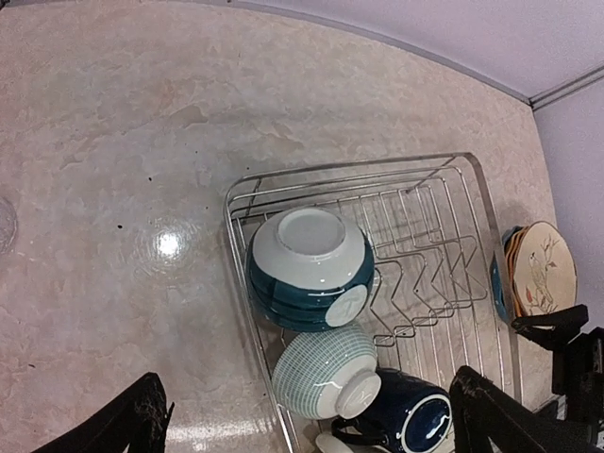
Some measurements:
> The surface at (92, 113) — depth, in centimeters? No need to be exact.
31 centimeters
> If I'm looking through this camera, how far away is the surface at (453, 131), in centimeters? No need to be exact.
52 centimeters
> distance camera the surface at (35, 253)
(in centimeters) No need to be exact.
27 centimeters
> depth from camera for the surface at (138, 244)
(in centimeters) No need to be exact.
31 centimeters
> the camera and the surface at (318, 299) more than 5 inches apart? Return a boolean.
true
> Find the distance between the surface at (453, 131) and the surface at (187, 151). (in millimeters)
430 millimeters
